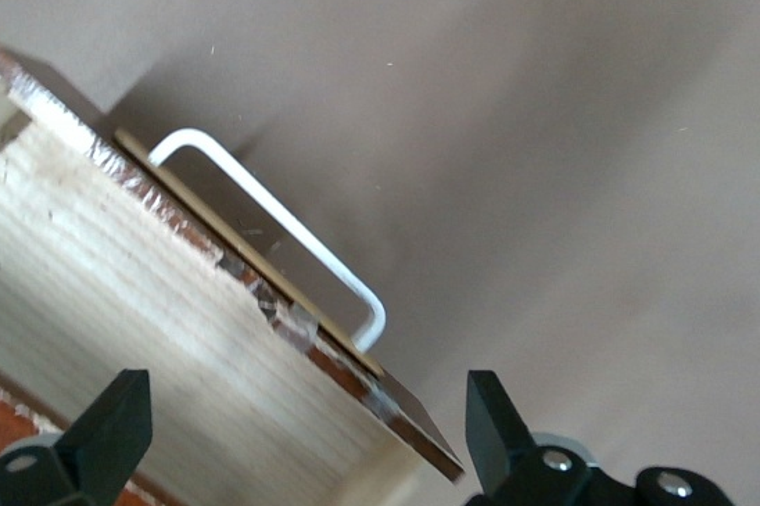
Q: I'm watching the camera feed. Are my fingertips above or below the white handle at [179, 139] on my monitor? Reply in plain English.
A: The fingertips appear below the white handle at [179, 139] in the picture.
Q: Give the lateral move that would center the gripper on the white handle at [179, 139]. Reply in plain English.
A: Roughly 4.7 inches to the left.
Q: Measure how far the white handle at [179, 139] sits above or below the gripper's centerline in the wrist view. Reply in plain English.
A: Should be 3.0 inches up.
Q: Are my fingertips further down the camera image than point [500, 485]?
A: No.
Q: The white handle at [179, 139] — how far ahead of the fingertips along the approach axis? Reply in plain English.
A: Estimated 10.7 inches.
